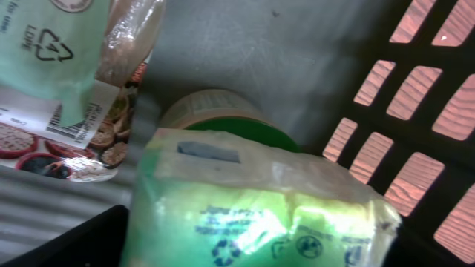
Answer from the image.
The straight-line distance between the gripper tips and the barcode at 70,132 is 8.2cm.
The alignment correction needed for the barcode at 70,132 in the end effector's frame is 7.4cm left and 2.6cm up.
